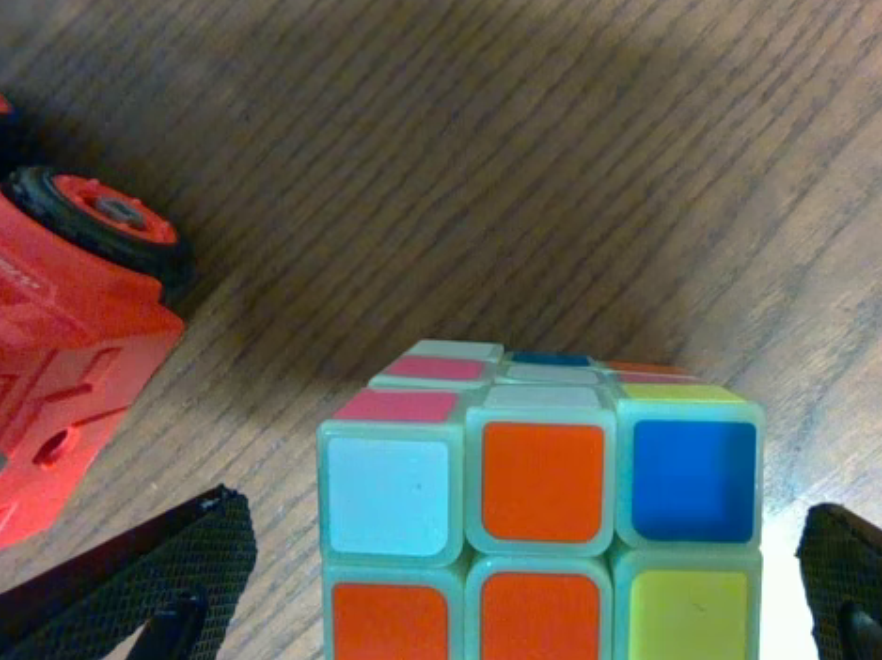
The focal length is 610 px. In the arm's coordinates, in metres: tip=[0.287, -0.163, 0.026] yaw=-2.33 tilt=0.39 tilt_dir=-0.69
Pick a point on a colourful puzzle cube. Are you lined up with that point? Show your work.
Colourful puzzle cube: at (687, 595)
Going straight down, the gripper lands at: (519, 546)
Error right in the picture ≈ 0.021 m
Error up in the picture ≈ 0.002 m
Picture right, in the arm's axes = (cos(yaw), sin(yaw)) = (cos(-2.33), sin(-2.33)) = (-0.688, -0.725)
Picture up, in the arm's axes = (-sin(yaw), cos(yaw)) = (0.725, -0.688)
Move = error right × picture right + error up × picture up = 0.021 × (-0.688, -0.725) + 0.002 × (0.725, -0.688) = (-0.013, -0.017) m
New position = tip + move = (0.287, -0.163) + (-0.013, -0.017) = (0.274, -0.180) m
Distance to move = √((-0.013)² + (-0.017)²) = 0.021 m
Lined up (within 0.02 m)? 0.021 ≥ 0.02, so no
